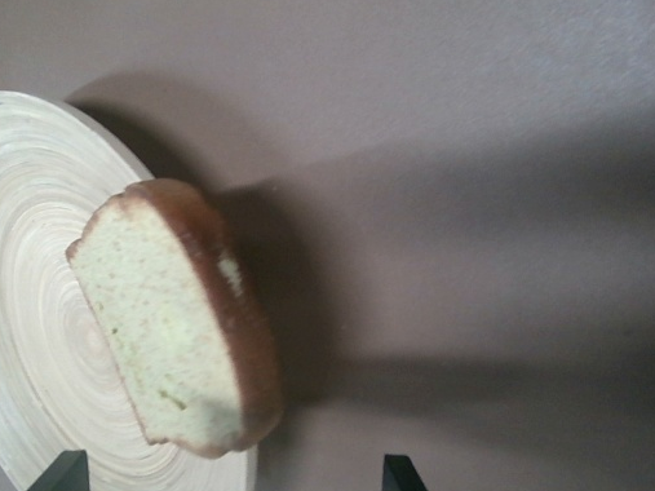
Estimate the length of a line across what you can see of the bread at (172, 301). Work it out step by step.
Actual span ≈ 10.2 cm
Endpoints: (125, 192), (237, 451)
Apparent span = √((237 − 125)² + (451 − 192)²) = 282 px
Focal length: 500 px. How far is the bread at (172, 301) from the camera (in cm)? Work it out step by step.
Distance = focal length × actual span / apparent span = 500 × 10.2 / 282 = 18.1 cm
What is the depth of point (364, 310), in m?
0.212
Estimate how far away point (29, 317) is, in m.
0.355
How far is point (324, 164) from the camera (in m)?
0.204
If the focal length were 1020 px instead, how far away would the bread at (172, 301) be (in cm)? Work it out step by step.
Distance = focal length × actual span / apparent span = 1020 × 10.2 / 282 = 36.9 cm
